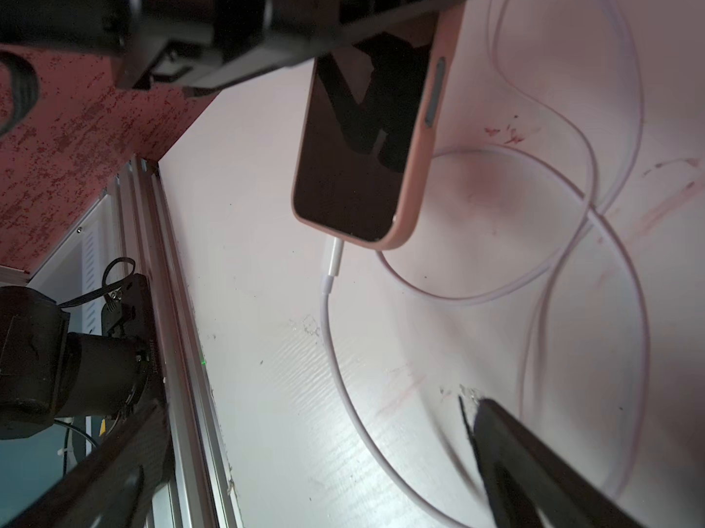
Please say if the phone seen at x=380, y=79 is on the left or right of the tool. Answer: Right, that's it.
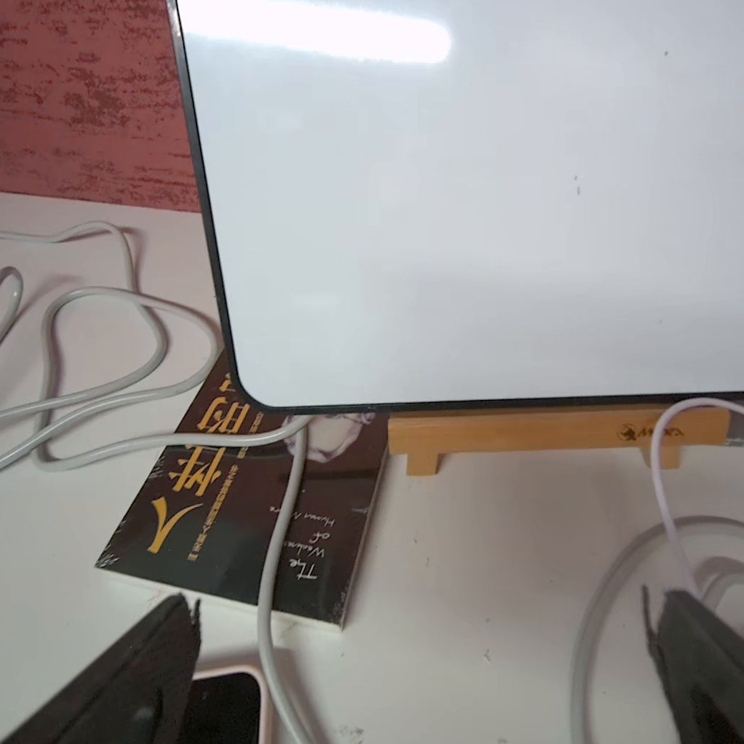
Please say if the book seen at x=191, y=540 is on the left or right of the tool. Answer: Left, that's it.
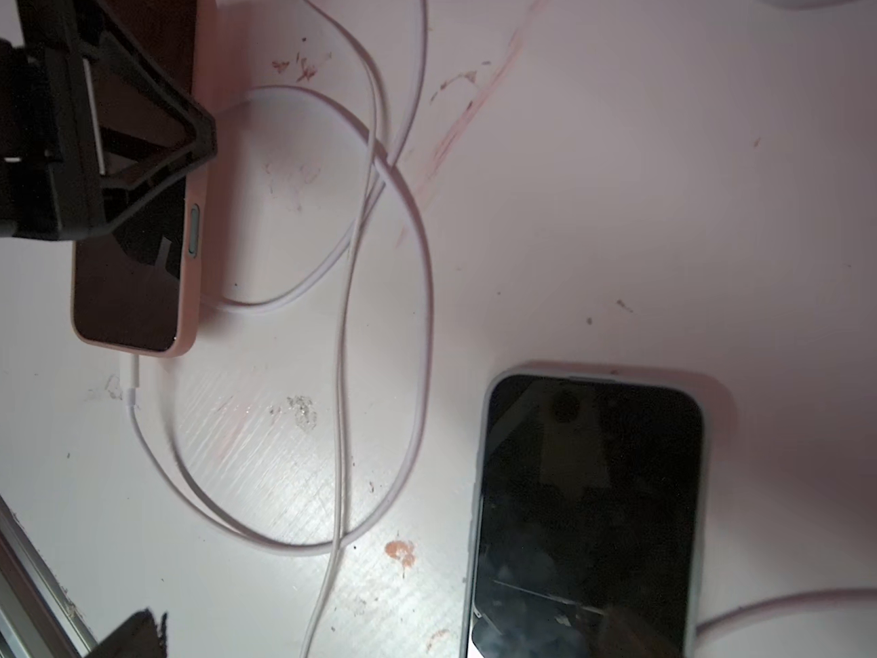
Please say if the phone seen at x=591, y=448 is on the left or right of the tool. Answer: Right, that's it.
